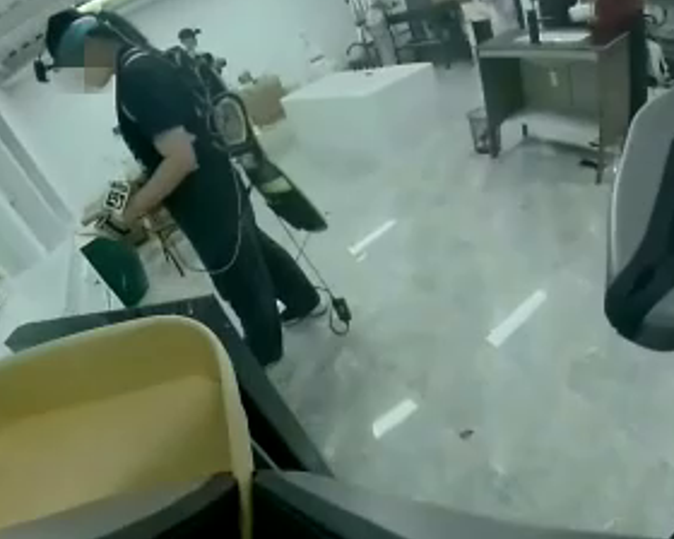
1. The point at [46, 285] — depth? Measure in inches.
The camera is 48.4 in from the point at [46, 285].
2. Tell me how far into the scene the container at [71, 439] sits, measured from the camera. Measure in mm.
Approximately 122 mm.
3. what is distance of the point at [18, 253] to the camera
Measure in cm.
The point at [18, 253] sits about 201.6 cm away.
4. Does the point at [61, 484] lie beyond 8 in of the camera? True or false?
False
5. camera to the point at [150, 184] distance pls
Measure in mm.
Approximately 975 mm.
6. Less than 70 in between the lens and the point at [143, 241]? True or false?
False
